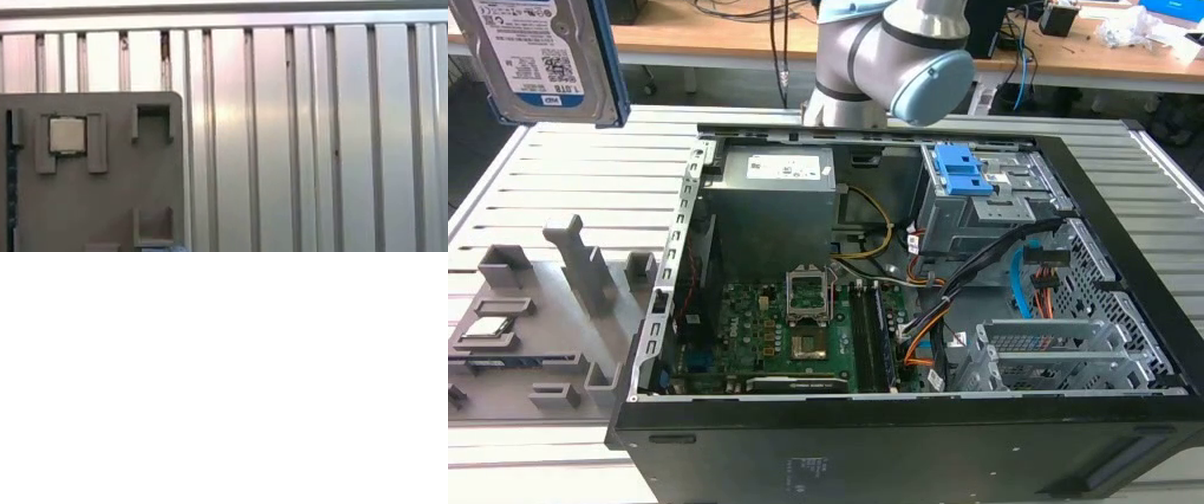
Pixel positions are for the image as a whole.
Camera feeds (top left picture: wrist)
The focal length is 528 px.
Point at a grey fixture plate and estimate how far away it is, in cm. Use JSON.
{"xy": [71, 214], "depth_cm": 48.9}
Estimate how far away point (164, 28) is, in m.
0.505
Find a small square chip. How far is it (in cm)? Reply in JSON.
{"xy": [71, 135], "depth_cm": 48.3}
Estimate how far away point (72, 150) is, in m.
0.484
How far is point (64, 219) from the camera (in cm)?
48.9
